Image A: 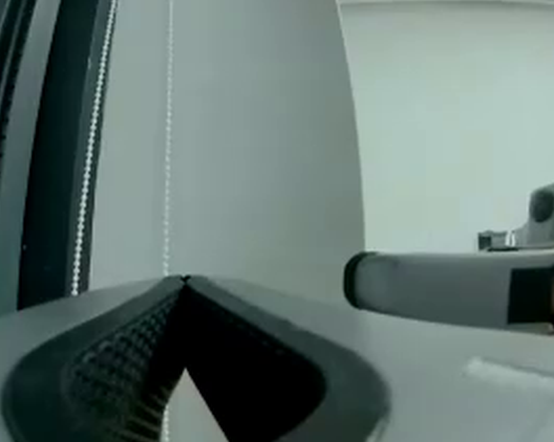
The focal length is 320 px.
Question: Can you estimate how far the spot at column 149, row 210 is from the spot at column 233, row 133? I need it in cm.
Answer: 9.8

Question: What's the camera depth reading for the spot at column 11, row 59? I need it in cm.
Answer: 17.8

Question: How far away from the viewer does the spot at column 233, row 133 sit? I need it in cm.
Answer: 24.7

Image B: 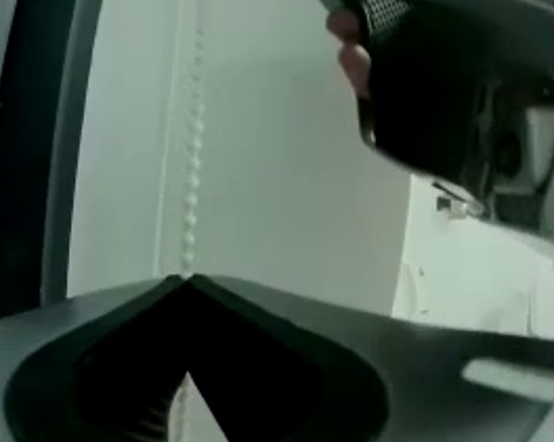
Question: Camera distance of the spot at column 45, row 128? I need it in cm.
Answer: 15.8

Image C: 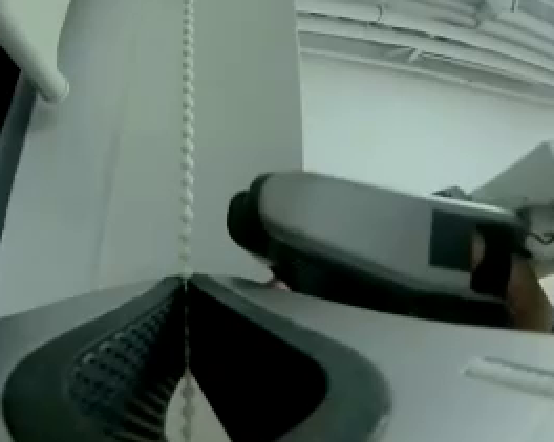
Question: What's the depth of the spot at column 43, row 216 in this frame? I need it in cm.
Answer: 19.7

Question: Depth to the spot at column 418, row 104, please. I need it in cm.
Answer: 242.0

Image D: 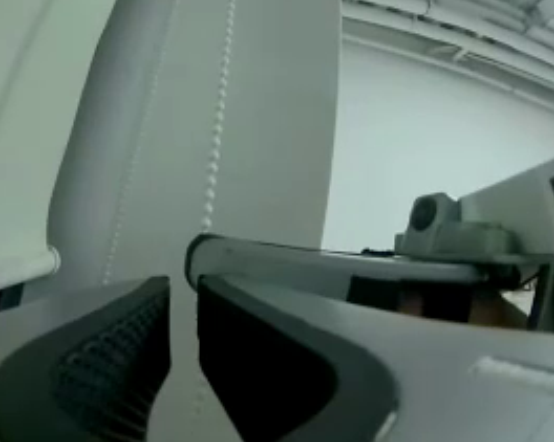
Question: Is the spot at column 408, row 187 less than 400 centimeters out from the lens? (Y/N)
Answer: Y

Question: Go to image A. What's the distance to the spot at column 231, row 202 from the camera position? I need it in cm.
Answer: 24.3

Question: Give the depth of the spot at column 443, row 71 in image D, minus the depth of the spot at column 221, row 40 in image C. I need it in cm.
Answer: 203.7

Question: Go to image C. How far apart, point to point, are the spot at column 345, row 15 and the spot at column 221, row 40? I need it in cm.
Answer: 178.6

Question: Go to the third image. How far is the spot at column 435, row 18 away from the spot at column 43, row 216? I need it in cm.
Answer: 252.6

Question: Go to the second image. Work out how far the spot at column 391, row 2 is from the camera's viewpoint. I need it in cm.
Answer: 10.4

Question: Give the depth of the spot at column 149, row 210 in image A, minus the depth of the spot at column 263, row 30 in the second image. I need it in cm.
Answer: 6.8

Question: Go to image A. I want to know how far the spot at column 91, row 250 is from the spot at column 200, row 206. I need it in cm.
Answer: 11.2

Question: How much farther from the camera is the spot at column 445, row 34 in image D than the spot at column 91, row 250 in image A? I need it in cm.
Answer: 158.2

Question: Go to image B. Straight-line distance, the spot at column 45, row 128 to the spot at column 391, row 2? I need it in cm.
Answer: 20.3

